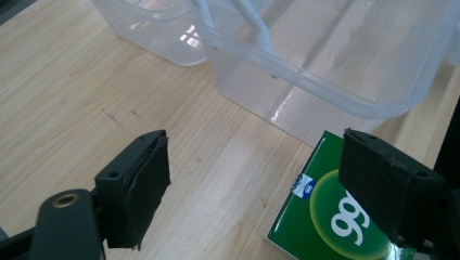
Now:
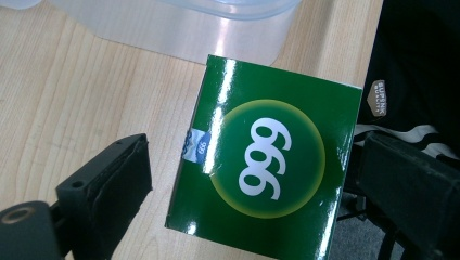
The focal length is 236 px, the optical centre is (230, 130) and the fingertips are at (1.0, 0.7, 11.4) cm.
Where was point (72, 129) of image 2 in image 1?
[179, 151]
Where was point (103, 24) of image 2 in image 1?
[228, 87]
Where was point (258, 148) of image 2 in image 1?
[350, 202]
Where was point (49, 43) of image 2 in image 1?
[186, 89]
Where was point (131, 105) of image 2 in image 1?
[230, 148]
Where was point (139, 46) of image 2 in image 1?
[249, 109]
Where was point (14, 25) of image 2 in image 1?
[168, 73]
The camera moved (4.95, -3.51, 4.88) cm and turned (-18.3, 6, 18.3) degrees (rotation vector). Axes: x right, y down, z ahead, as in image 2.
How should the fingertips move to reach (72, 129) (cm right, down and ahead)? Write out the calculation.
In image 1: (179, 151)
Lens distortion: small
Corrected for the turn = (179, 151) rotated by (18.3, -6, -18.3) degrees = (149, 95)
Disparity in x = 149 - 72 = 77 px
Pixels from centre = 149 - 230 = -81 px
Depth = (focal length · move right - pixels from centre · move ahead) / disparity = (236 · 4.95 - (-81) · 4.88) / 77 = (1168.2 - (-395.28)) / 77 = 1563.48 / 77 = 20.3 cm
Right of the camera = (x - centre x) · depth / focal length = (72 - 230) · 20.3 / 236 = -13.6 cm
Down from the camera = (y - centre y) · depth / focal length = (129 - 130) · 20.3 / 236 = -0.1 cm
Offset = (right, down, depth) - fingertips = (-13.6, -0.1, 20.3) - (1.0, 0.7, 11.4) = (-14.6, -0.8, 8.9) cm
Between the fingers? no
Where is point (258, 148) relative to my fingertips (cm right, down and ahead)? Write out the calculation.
In image 1: (350, 202)
Lens distortion: small
Corrected for the turn = (350, 202) rotated by (18.3, -6, -18.3) degrees = (322, 90)
Disparity in x = 322 - 258 = 64 px
Pixels from centre = 322 - 230 = 92 px
Depth = (focal length · move right - pixels from centre · move ahead) / disparity = (236 · 4.95 - 92 · 4.88) / 64 = (1168.2 - 448.96) / 64 = 719.24 / 64 = 11.2 cm
Right of the camera = (x - centre x) · depth / focal length = (258 - 230) · 11.2 / 236 = 1.3 cm
Down from the camera = (y - centre y) · depth / focal length = (148 - 130) · 11.2 / 236 = 0.9 cm
Offset = (right, down, depth) - fingertips = (1.3, 0.9, 11.2) - (1.0, 0.7, 11.4) = (0.3, 0.2, -0.2) cm
Between the fingers? yes
